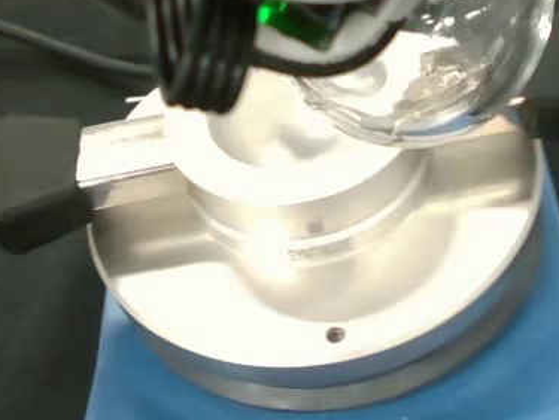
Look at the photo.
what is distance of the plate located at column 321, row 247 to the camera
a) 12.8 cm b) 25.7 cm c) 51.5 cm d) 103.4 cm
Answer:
b
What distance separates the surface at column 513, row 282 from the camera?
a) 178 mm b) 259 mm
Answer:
b
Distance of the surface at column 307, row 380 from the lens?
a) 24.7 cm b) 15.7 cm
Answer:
a
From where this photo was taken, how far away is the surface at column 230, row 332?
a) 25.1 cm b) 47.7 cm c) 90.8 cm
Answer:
a
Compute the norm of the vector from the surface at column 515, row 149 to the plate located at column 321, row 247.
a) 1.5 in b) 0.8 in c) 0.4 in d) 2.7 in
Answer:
d
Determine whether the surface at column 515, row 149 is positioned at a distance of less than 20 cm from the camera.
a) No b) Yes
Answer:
a
